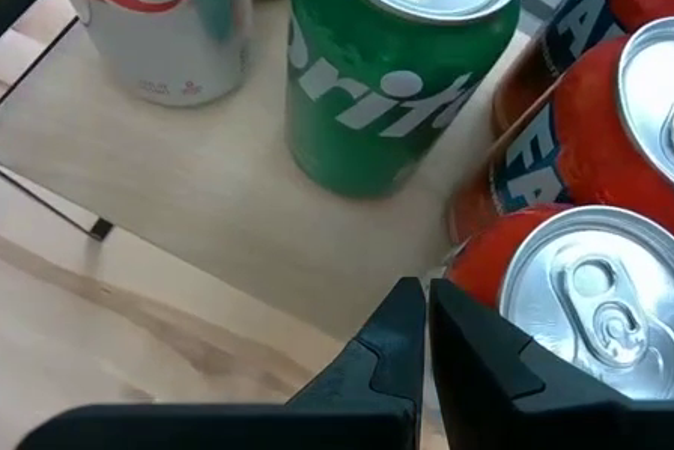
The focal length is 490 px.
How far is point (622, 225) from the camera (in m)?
0.110
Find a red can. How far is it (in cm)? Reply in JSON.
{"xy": [477, 267], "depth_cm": 11.7}
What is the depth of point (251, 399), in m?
0.328
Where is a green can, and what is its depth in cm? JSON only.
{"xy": [403, 15], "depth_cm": 11.4}
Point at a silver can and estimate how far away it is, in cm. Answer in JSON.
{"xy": [163, 3], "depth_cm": 15.5}
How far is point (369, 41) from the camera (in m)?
0.121
